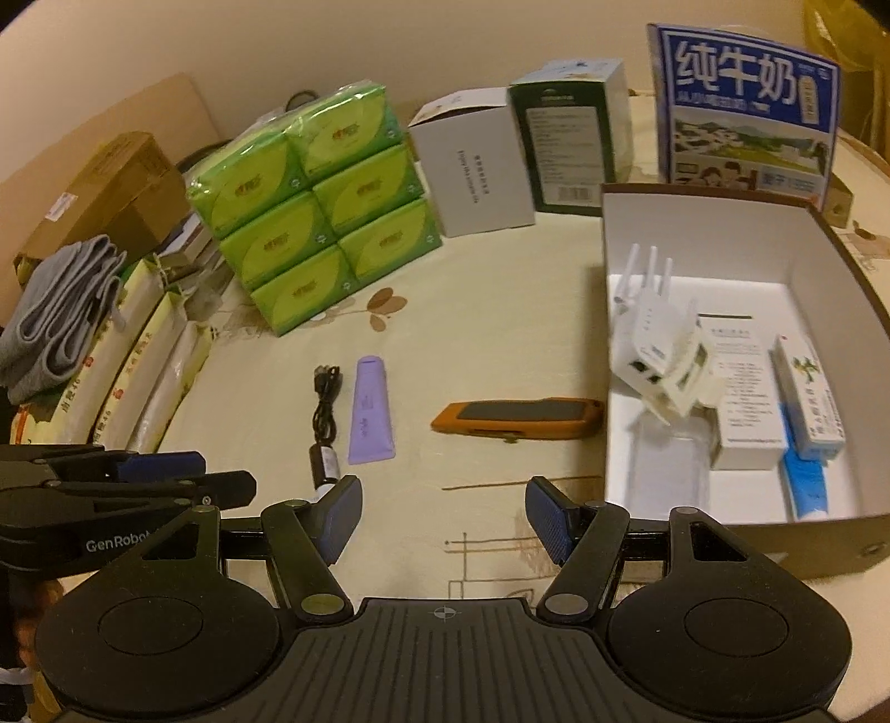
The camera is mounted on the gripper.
To centre the brown box @ x=140, y=199 in the frame, would a left or right pan of the camera help?
[a] right
[b] left
Answer:
b
To group a napkin with the brown box @ x=140, y=199, which side of the photo, left or right, should it be placed on?
[a] right
[b] left
Answer:
b
